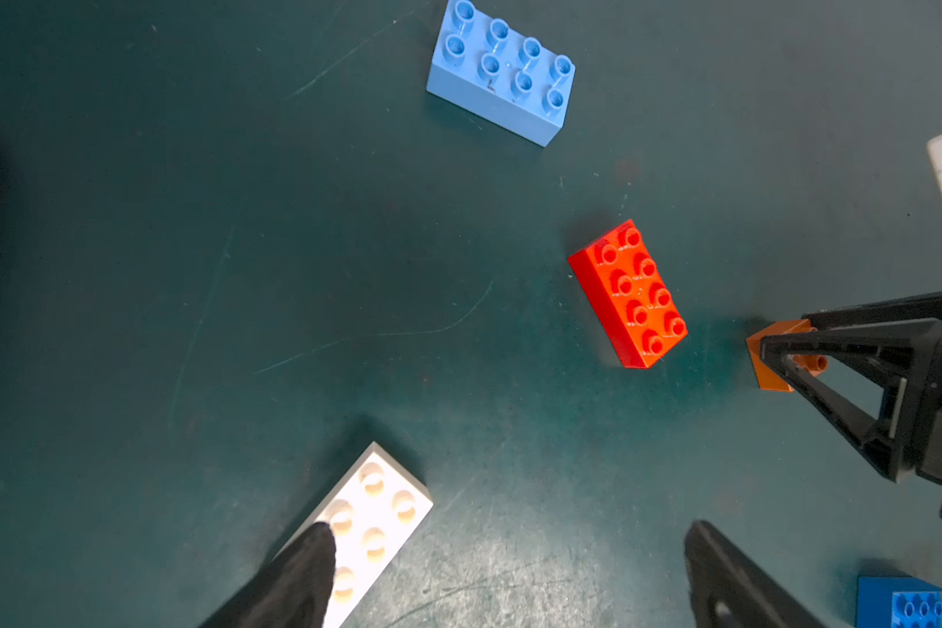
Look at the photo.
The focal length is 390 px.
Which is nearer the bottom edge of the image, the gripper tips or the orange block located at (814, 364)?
The gripper tips.

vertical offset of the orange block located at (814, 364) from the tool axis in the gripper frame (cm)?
Down 2.2 cm.

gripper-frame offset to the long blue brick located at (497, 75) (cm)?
Left 0.5 cm, up 10.7 cm, forward 13.4 cm.

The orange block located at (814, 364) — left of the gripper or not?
Nope.

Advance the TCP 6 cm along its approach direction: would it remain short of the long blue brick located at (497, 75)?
Yep.

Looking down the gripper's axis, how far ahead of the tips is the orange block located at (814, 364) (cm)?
Approx. 12.1 cm.

